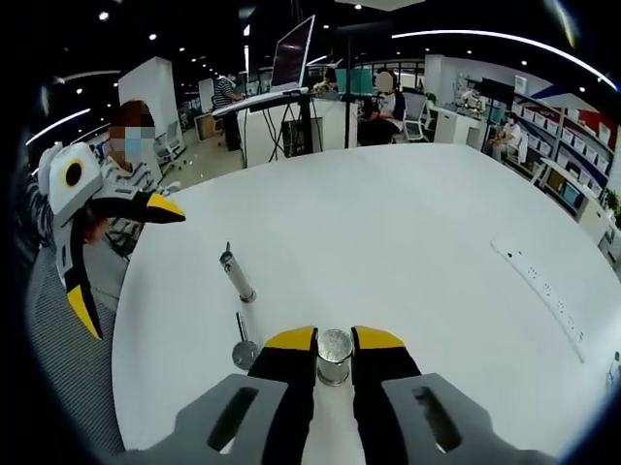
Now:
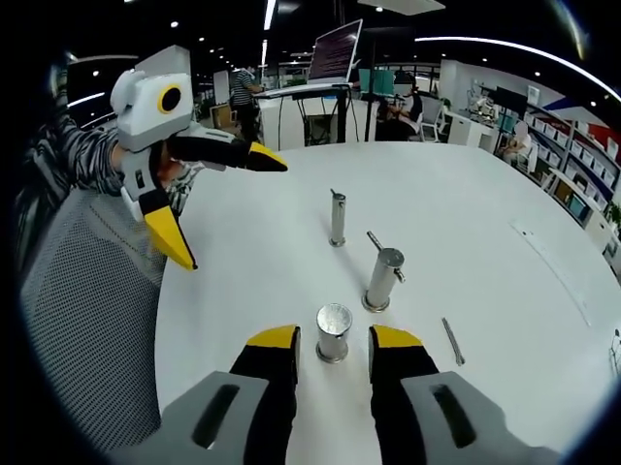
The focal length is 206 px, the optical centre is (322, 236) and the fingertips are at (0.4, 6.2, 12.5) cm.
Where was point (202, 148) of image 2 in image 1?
[113, 207]
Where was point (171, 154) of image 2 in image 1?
[93, 214]
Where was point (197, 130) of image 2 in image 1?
[108, 189]
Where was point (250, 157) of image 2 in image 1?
[150, 211]
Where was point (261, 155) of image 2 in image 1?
[158, 208]
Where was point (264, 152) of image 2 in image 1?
[160, 205]
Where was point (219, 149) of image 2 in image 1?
[126, 206]
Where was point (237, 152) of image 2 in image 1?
[139, 208]
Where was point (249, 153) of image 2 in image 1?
[148, 208]
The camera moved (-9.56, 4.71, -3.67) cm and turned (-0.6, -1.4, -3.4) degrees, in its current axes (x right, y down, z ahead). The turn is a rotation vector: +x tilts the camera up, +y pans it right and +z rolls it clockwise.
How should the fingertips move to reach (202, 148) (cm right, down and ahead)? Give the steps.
Same point in image 1: (113, 207)
Lens distortion: too large to triangulate
Depth ≈ 17.7 cm
Right of the camera ≈ -12.8 cm
Down from the camera ≈ -9.4 cm
Offset = (right, down, depth) - fingertips = (-12.8, -9.4, 17.7) - (0.4, 6.2, 12.5) = (-13.2, -15.6, 5.2) cm
Between the fingers? no
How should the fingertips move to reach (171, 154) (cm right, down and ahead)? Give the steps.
Same point in image 1: (93, 214)
Lens distortion: too large to triangulate
Depth ≈ 16.6 cm
Right of the camera ≈ -16.6 cm
Down from the camera ≈ -9.0 cm
Offset = (right, down, depth) - fingertips = (-16.6, -9.0, 16.6) - (0.4, 6.2, 12.5) = (-17.0, -15.2, 4.1) cm
Between the fingers? no
